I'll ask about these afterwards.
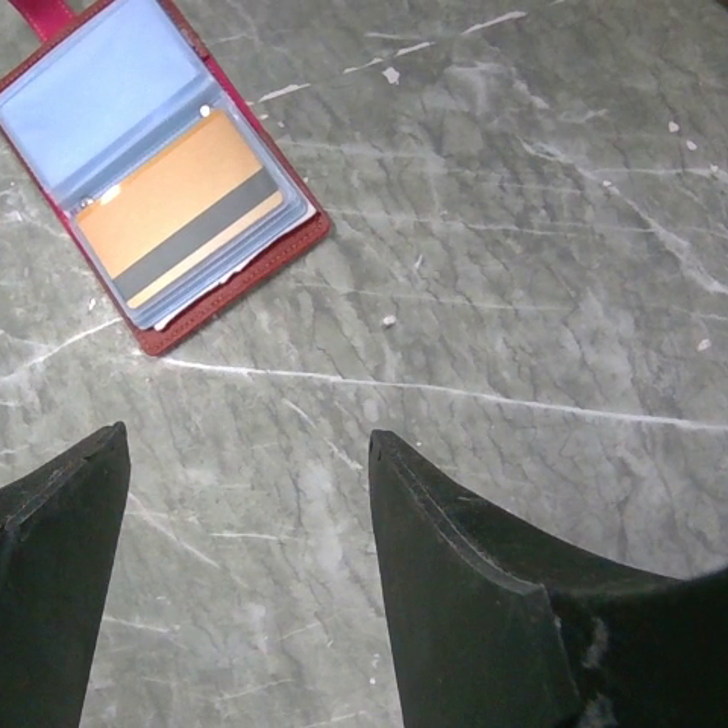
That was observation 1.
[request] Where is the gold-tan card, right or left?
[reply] left
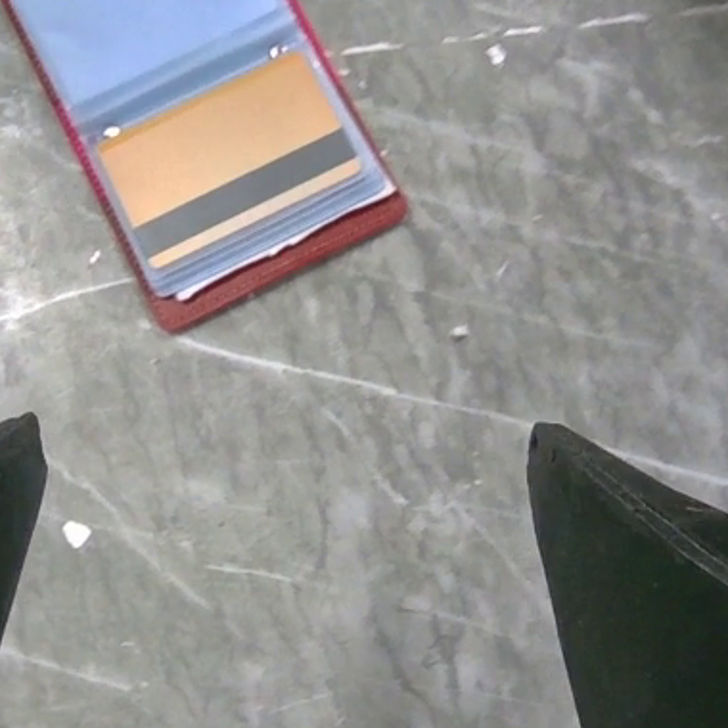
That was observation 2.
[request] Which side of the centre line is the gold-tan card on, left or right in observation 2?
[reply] left
